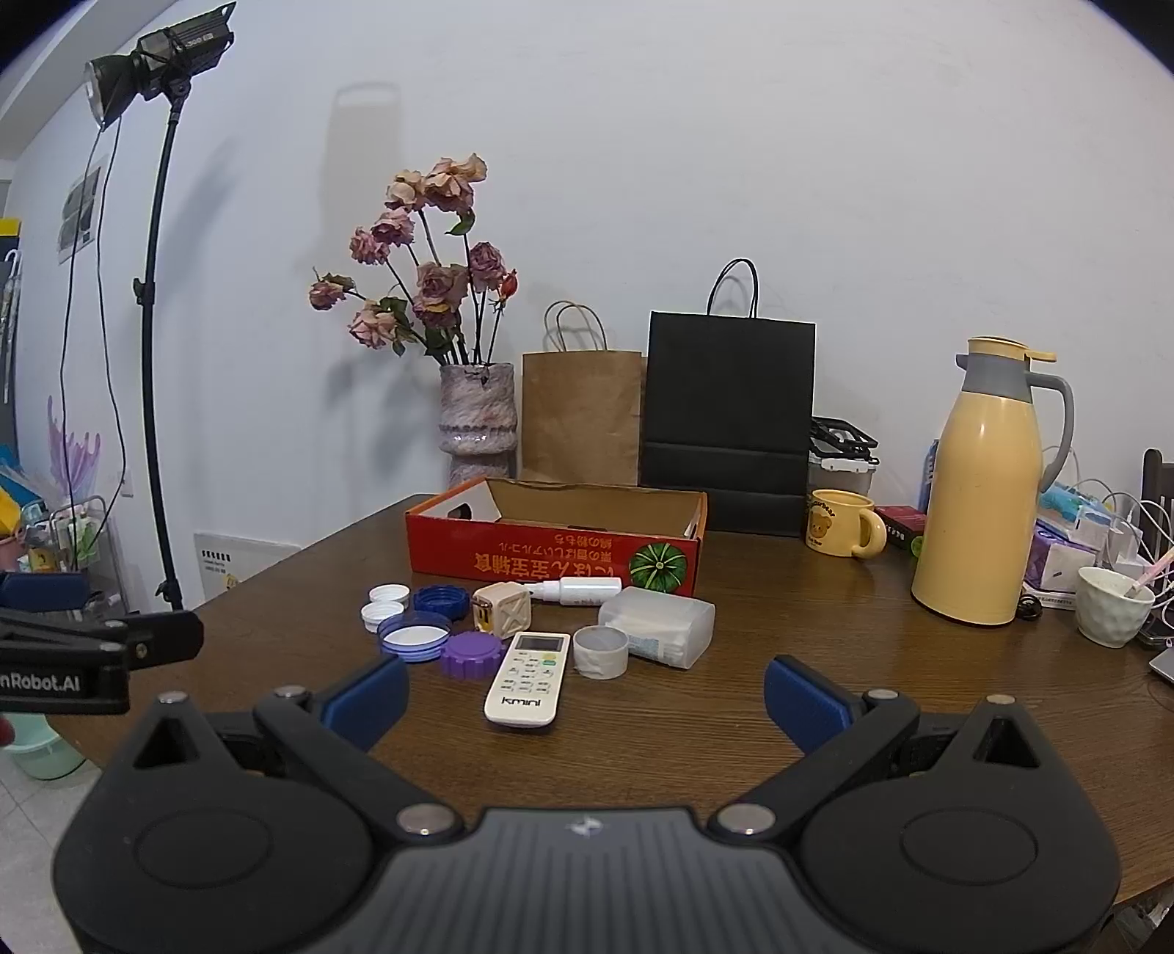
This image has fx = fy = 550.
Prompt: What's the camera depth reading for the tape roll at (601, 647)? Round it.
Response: ~43 cm.

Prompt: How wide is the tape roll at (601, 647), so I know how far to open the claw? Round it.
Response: ~4 cm.

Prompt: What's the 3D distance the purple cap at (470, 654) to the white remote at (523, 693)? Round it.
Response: ~8 cm.

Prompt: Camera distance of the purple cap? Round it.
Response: ~42 cm.

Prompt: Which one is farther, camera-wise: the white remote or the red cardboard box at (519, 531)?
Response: The red cardboard box.

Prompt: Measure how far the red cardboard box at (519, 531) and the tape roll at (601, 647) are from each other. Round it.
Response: ~19 cm.

